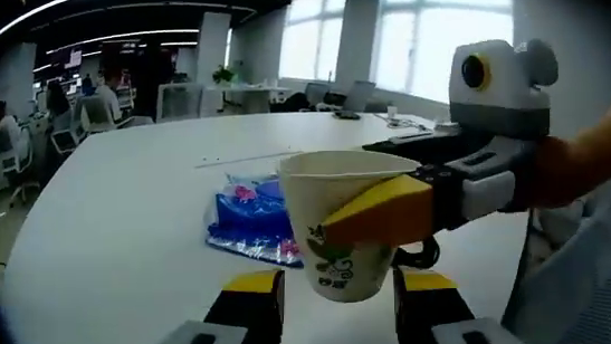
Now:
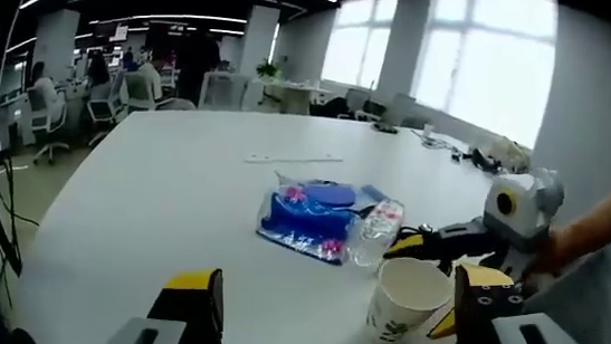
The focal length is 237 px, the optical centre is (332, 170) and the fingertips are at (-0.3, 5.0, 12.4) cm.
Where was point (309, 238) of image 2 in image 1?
[265, 240]
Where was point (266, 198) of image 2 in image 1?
[211, 202]
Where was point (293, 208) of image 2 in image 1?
[242, 209]
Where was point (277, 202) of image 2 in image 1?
[223, 204]
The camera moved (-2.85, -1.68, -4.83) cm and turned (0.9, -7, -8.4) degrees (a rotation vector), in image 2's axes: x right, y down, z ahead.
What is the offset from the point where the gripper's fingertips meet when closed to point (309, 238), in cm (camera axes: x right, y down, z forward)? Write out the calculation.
Same point in image 1: (265, 240)
Lens distortion: too large to triangulate
Depth by eye ≈ 32.9 cm
Right of the camera ≈ -3.2 cm
Down from the camera ≈ 9.7 cm
Offset = (right, down, depth) − fingertips = (-3.2, 9.7, 32.9) − (-0.3, 5.0, 12.4) = (-2.9, 4.7, 20.5) cm
If I closed now, would that point be between the fingertips? no
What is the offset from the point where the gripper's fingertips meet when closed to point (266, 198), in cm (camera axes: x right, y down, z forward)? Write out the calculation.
Same point in image 1: (211, 202)
Lens distortion: too large to triangulate
Depth by eye ≈ 34.8 cm
Right of the camera ≈ -9.9 cm
Down from the camera ≈ 4.2 cm
Offset = (right, down, depth) − fingertips = (-9.9, 4.2, 34.8) − (-0.3, 5.0, 12.4) = (-9.6, -0.8, 22.4) cm
If I closed now, would that point be between the fingertips? no
